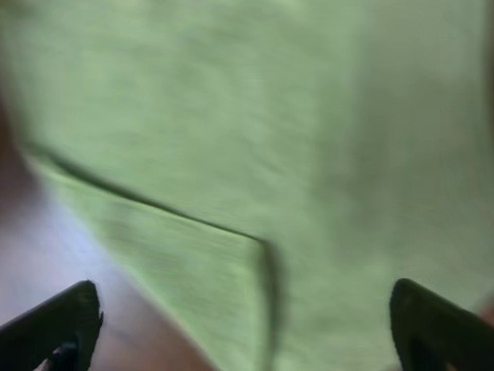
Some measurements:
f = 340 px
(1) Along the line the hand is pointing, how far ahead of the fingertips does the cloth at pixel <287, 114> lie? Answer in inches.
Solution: The forward offset of the cloth at pixel <287, 114> from the gripper's fingertips along the gripper's axis is 5.8 in.
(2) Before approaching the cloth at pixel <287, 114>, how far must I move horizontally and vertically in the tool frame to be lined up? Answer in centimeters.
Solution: The alignment correction needed for the cloth at pixel <287, 114> in the gripper frame is 3.1 cm right and 2.1 cm up.
